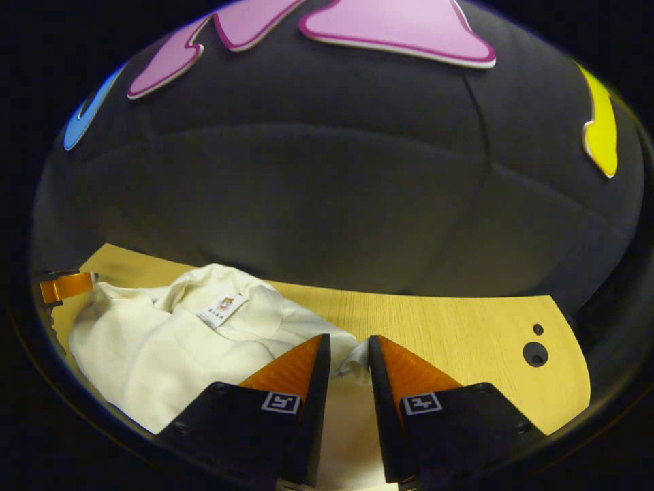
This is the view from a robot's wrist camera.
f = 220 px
Query: So how far away from us is the spot at pixel column 498, row 384 in this picture?
[a] 13.2 inches
[b] 5.6 inches
[c] 8.6 inches
Result: [b]
Query: please estimate depth for the spot at pixel column 423, row 165
[a] 7.0 inches
[b] 15.5 inches
[c] 23.1 inches
[d] 10.4 inches
Result: [a]
Query: how far the spot at pixel column 271, row 395 from the spot at pixel column 360, row 183
[a] 7.8 inches
[b] 4.4 inches
Result: [a]
Query: what depth is the spot at pixel column 425, row 269 at
[a] 19.4 inches
[b] 63.0 inches
[c] 10.8 inches
[d] 34.9 inches
Result: [c]
Query: distance between the spot at pixel column 315, row 222 and the spot at pixel column 498, row 384?
[a] 12.3 inches
[b] 6.9 inches
[c] 3.8 inches
Result: [a]
Query: Taking depth into account, what's the distance between the spot at pixel column 423, row 165 and the spot at pixel column 425, row 269?
[a] 3.1 inches
[b] 6.4 inches
Result: [b]
Query: Tell me the distance from the camera to the spot at pixel column 360, row 183.
[a] 7.9 inches
[b] 14.0 inches
Result: [a]
